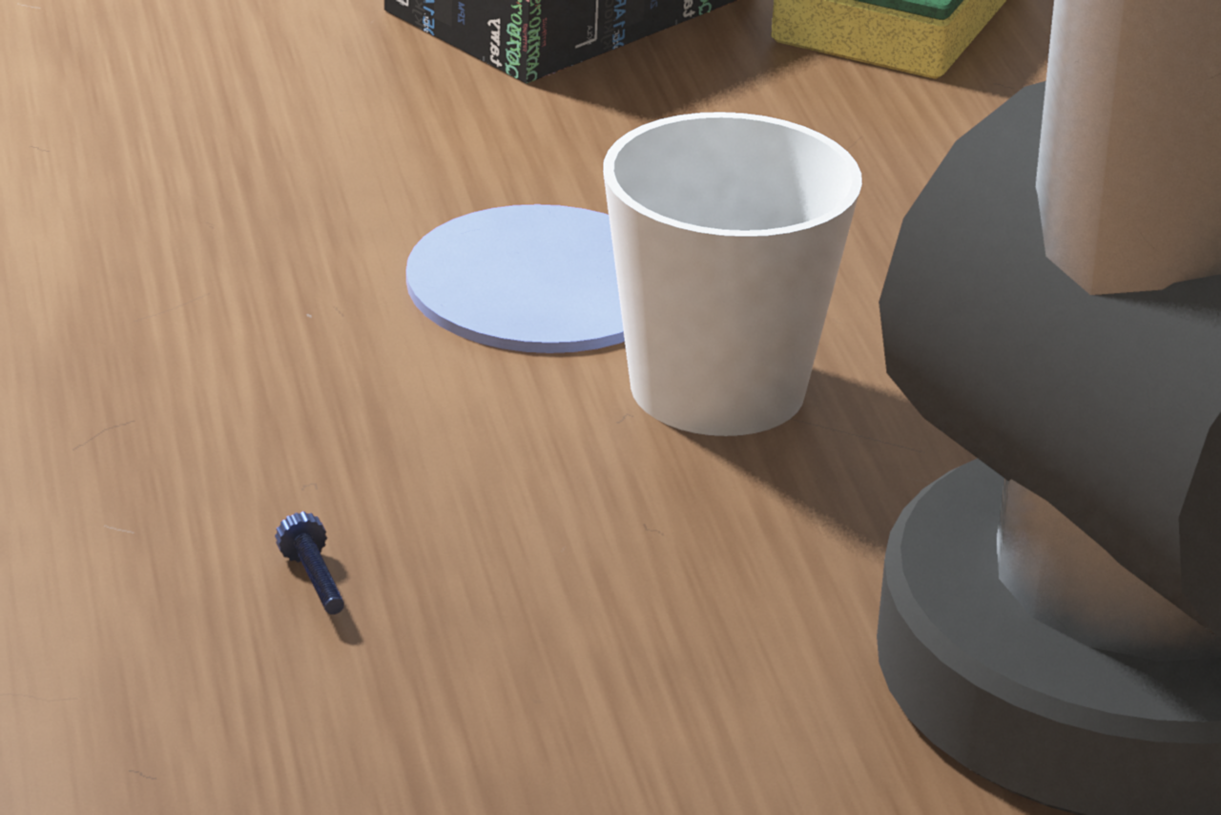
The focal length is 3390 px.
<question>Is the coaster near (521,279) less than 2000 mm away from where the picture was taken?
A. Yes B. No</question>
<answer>A.</answer>
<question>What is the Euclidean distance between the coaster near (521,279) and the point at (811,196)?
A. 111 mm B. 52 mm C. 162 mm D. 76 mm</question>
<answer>A.</answer>
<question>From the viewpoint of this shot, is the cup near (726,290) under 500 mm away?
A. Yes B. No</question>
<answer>B.</answer>
